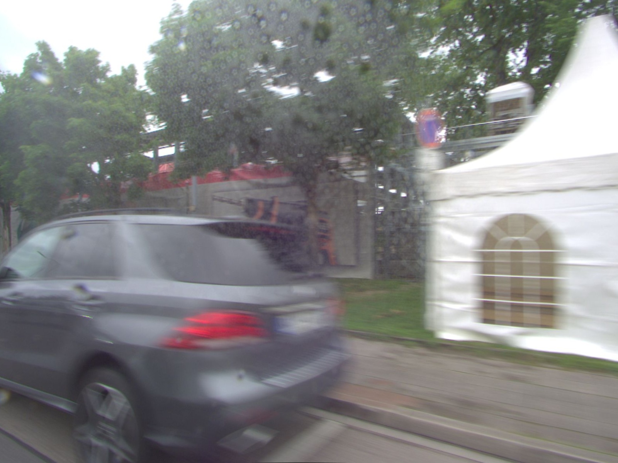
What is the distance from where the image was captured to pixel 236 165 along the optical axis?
8038mm

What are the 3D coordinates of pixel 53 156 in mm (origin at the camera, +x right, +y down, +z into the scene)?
(-8081, -2284, 11820)

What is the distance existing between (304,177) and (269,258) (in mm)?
5032

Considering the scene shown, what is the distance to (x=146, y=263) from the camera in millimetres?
2426

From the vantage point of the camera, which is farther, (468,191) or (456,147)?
(456,147)

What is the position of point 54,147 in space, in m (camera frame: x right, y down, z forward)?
(-8.69, -2.77, 12.75)

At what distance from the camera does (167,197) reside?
1596 centimetres

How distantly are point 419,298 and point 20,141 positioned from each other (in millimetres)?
14222

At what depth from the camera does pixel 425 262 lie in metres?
12.9

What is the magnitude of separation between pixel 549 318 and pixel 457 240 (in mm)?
1944

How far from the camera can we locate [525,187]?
4949 millimetres

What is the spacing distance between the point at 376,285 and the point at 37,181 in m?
11.0

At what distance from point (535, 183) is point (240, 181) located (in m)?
10.6

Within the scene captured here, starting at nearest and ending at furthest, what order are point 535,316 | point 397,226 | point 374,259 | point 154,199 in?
point 535,316
point 374,259
point 397,226
point 154,199

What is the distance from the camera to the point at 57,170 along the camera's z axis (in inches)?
494

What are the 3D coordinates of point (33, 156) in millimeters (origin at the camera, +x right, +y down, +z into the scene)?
(-8327, -2198, 11270)

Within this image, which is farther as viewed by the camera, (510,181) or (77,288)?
(510,181)

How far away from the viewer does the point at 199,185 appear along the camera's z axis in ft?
49.3

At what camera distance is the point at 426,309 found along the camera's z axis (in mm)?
7186

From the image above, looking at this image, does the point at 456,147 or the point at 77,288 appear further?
the point at 456,147

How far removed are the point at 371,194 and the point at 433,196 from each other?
19.1 ft

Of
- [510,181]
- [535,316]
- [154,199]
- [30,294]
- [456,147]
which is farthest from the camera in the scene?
[154,199]

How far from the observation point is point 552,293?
7.93 meters
